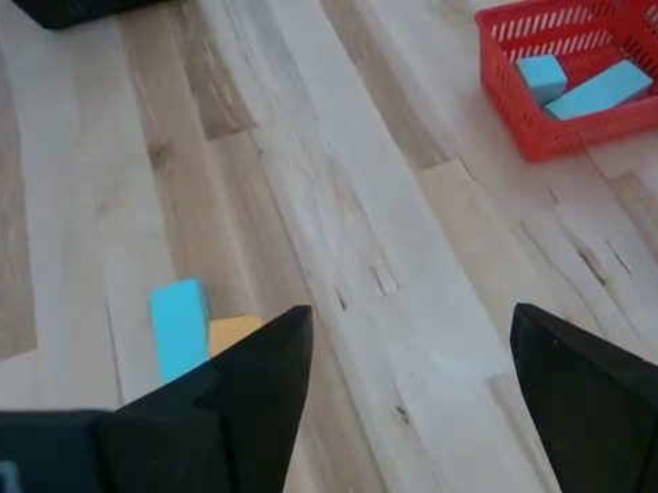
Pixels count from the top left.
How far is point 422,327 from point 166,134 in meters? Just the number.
0.239
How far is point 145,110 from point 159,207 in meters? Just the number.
0.093
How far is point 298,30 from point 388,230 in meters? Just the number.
0.212
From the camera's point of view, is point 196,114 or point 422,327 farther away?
point 196,114
